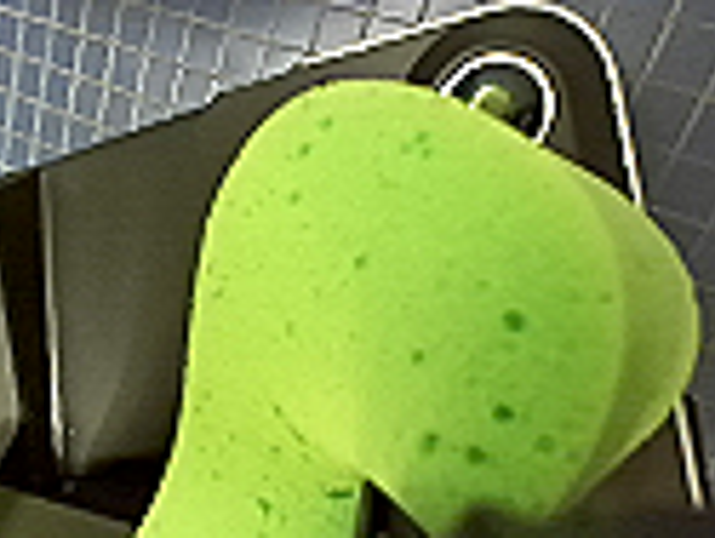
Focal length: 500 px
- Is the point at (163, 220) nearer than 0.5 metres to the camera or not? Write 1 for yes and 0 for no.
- 1
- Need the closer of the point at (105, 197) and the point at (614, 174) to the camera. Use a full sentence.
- Of the point at (105, 197) and the point at (614, 174), the shallower in depth is the point at (614, 174).
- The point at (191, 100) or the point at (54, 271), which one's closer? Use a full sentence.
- Of the point at (54, 271) and the point at (191, 100), the one in front from the camera's view is the point at (54, 271).
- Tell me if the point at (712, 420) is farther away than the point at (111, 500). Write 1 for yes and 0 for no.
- 1
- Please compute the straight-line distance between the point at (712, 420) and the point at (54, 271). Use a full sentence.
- As the crow flies, the point at (712, 420) to the point at (54, 271) is 0.616 metres.
